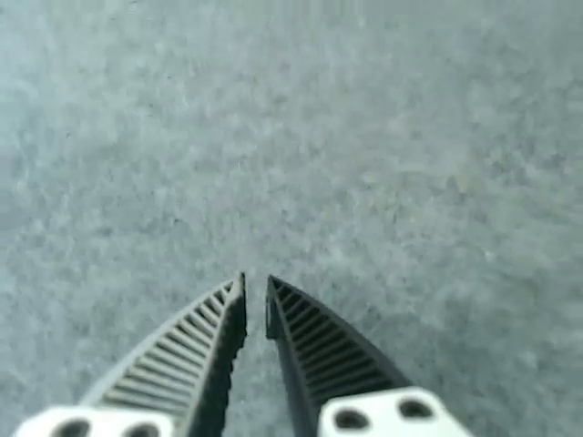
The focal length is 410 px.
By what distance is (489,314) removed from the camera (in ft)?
0.575

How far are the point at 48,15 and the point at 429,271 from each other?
33.3 centimetres

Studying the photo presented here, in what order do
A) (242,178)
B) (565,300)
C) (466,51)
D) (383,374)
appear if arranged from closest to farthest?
(383,374) < (565,300) < (242,178) < (466,51)

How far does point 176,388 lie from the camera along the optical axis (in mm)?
82

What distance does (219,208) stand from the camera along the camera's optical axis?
0.211m

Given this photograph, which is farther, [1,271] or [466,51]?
[466,51]

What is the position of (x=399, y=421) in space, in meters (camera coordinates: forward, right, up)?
(0.069, 0.018, -0.033)

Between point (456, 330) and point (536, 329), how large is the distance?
0.033 m

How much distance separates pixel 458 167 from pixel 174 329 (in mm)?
176

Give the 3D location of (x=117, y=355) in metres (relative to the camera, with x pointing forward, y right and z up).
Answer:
(0.171, -0.072, -0.056)

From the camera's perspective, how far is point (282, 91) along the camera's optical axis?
0.844ft

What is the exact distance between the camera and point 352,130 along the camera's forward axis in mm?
237

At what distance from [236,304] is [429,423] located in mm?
60

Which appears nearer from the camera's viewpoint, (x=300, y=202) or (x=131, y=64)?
(x=300, y=202)

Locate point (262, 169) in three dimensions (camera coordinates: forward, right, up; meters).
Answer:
(0.223, -0.016, 0.027)

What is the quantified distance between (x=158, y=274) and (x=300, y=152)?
0.099m

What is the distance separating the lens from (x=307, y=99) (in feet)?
0.828

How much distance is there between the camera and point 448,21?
0.293 metres

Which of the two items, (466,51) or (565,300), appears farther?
(466,51)

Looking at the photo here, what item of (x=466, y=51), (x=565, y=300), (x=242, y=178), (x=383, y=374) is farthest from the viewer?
(x=466, y=51)

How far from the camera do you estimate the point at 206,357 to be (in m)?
0.091

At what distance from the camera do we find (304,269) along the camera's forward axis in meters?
0.190

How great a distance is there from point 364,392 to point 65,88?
273 mm
